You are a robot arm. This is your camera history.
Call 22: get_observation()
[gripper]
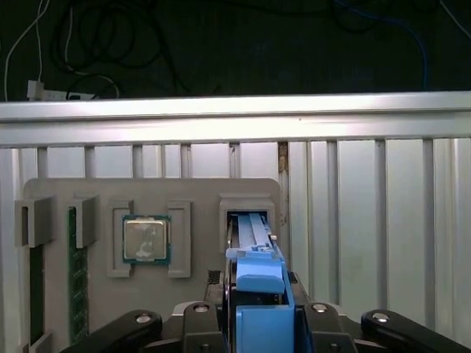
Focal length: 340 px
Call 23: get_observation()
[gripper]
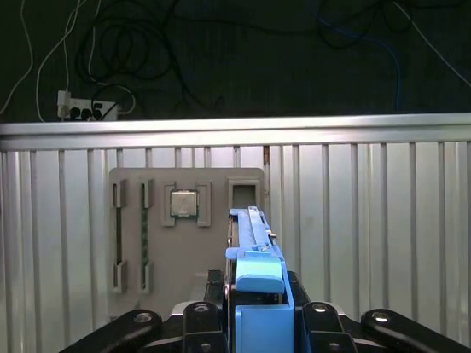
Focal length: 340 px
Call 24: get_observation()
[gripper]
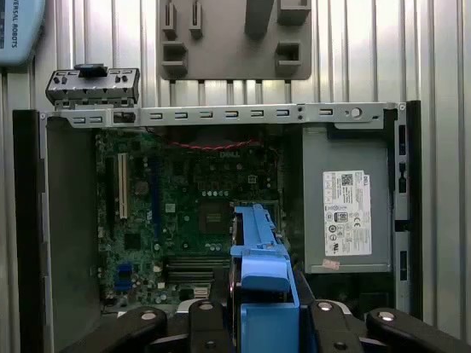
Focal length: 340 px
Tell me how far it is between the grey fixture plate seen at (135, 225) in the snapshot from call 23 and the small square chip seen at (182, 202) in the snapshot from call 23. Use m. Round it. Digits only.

0.07

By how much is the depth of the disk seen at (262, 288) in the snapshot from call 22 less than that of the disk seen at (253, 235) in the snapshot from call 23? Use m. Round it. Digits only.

0.05

